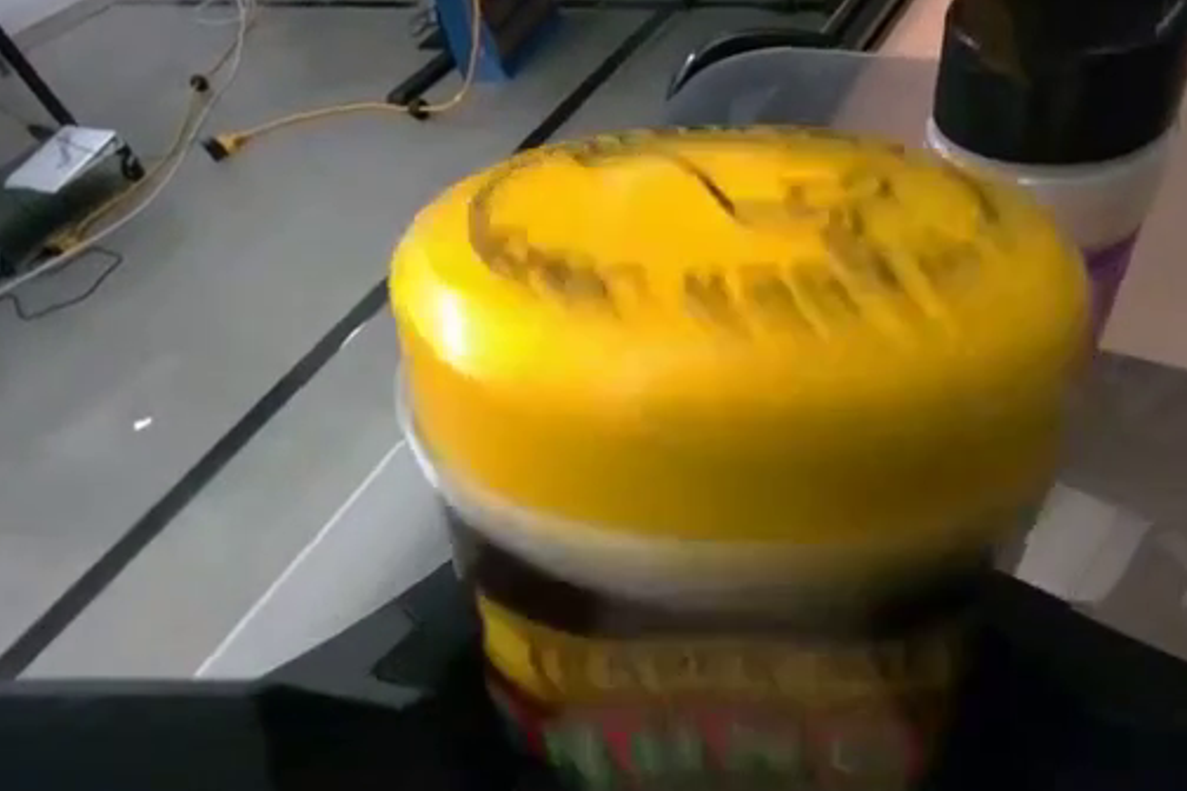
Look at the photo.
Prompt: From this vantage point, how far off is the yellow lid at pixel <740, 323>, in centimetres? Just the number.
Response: 5.4

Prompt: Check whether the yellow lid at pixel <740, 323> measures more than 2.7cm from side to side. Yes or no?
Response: yes

